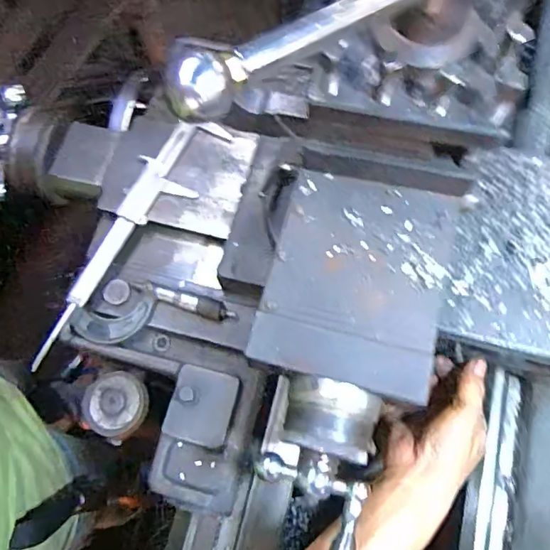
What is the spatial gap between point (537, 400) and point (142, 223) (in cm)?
41.1

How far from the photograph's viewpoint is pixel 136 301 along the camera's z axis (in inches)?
19.85

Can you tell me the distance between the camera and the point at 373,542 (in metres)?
0.388

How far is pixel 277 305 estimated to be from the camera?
0.382m

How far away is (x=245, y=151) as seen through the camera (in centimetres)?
53.0

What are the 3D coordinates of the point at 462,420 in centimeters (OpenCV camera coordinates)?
(15.2, 11.8, 42.5)

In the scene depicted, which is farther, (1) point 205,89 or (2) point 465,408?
(2) point 465,408

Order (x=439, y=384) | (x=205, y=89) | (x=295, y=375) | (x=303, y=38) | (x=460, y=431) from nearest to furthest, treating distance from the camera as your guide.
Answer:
1. (x=205, y=89)
2. (x=303, y=38)
3. (x=295, y=375)
4. (x=460, y=431)
5. (x=439, y=384)

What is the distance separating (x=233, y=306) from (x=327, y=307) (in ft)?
0.441

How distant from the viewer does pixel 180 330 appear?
49.4cm

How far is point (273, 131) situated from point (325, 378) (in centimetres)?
18.5

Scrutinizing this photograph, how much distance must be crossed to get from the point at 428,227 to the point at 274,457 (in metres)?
0.208

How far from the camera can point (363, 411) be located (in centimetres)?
36.5

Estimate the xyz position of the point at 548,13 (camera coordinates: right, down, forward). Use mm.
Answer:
(351, -336, 673)

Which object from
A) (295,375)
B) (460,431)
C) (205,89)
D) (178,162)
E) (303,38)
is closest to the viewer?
(205,89)

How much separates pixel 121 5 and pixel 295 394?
1288 millimetres

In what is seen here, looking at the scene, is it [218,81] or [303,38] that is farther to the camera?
[303,38]

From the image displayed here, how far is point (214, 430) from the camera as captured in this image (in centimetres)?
46.2

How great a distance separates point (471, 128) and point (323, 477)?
10.04 inches

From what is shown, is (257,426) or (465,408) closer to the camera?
(465,408)

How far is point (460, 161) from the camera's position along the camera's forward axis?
1.245 ft

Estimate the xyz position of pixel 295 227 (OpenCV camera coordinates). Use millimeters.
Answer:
(16, -37, 405)

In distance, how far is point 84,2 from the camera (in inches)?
51.94
